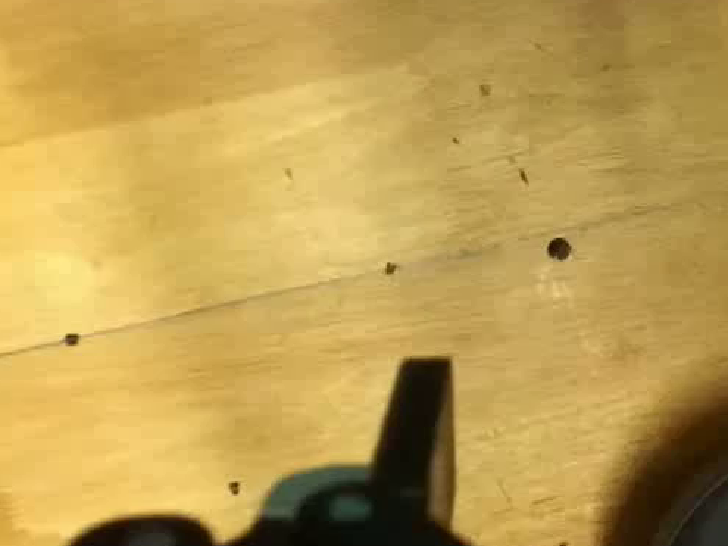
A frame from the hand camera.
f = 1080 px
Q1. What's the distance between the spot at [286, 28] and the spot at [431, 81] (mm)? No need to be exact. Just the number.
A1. 63

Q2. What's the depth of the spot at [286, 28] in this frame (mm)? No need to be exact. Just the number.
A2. 468

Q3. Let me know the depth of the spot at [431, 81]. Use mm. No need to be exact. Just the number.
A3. 467

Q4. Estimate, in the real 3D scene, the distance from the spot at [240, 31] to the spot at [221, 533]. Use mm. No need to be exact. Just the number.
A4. 219

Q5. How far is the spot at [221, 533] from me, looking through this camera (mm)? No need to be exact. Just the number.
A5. 499

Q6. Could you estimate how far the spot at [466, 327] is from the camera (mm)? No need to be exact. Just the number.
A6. 480

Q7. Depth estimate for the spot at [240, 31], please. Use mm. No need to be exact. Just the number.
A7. 469

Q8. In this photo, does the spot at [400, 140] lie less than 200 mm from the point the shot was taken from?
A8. no

